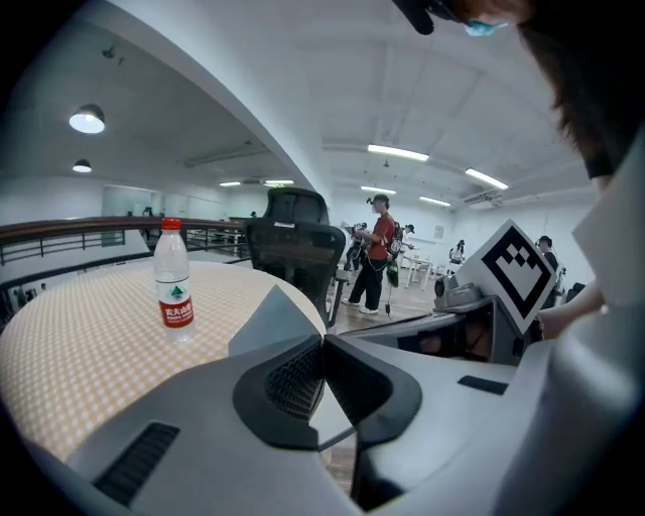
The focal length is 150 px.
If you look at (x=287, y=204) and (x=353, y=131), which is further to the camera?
(x=353, y=131)

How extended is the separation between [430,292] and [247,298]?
4051 millimetres

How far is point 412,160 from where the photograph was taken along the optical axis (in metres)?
3.318

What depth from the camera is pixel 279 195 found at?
63.0 cm

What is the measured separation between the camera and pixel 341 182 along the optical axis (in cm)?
500.1

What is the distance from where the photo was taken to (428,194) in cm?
461.4

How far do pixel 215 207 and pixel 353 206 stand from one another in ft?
17.164

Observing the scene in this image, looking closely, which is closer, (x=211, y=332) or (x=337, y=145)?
(x=211, y=332)

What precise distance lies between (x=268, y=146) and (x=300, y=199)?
181.6cm

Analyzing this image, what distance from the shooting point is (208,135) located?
2601 millimetres

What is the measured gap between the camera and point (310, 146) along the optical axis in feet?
8.973

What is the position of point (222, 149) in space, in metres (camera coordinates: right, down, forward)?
(-2.815, -3.100, 3.303)

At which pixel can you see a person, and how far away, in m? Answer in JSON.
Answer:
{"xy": [381, 252], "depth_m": 1.822}

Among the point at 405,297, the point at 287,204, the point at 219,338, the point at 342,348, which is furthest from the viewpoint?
the point at 405,297

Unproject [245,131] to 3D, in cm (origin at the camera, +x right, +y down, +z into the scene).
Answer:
(-175.9, -294.5, 268.2)

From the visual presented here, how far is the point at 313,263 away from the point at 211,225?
102.6cm

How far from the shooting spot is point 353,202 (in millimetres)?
5013

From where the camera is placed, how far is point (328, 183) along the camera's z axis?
4682mm
